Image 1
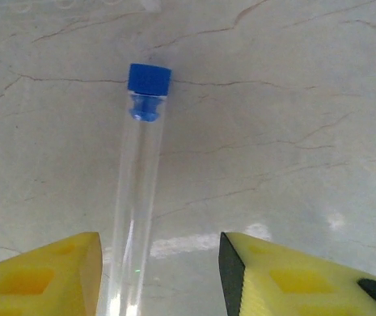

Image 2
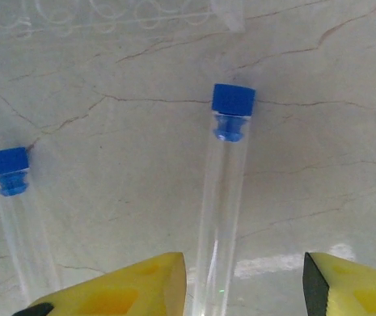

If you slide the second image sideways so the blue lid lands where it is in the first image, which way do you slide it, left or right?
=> left
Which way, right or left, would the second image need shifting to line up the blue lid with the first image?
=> left
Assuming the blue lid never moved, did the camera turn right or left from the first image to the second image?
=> left
